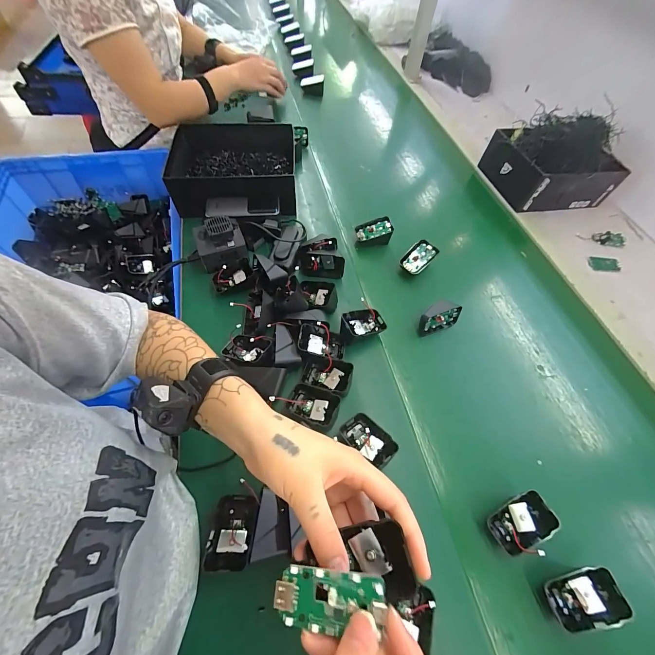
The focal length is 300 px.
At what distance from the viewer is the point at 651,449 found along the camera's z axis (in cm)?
43.0

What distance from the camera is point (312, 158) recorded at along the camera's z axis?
2.440 ft

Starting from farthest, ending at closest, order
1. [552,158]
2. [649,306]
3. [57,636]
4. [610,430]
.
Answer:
1. [552,158]
2. [649,306]
3. [610,430]
4. [57,636]

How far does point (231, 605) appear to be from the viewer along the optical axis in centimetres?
30.7

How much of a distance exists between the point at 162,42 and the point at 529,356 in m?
1.023

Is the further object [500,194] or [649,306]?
[500,194]

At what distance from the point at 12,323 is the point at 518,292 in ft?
2.186

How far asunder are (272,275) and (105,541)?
1.208ft

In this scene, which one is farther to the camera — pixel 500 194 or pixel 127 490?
pixel 500 194

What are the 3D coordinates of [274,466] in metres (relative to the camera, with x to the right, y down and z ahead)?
(-0.037, 0.098, 0.214)

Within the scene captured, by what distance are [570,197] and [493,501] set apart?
681 mm

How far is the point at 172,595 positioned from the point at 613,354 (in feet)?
2.266

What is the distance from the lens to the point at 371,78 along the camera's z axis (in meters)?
1.238

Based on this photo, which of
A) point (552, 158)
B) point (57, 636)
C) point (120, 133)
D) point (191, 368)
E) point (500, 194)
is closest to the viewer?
point (57, 636)

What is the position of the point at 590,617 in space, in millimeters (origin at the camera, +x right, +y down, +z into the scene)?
(267, 294, 309)

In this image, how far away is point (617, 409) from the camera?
46.0 centimetres

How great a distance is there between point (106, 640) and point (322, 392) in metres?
0.272

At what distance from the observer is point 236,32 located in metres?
1.103

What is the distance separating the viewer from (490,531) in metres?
0.355

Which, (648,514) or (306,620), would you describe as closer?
(306,620)

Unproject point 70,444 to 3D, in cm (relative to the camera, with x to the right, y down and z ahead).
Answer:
(-16.9, 7.7, 20.0)

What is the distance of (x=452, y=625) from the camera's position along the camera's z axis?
0.325m

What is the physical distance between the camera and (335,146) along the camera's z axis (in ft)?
3.568
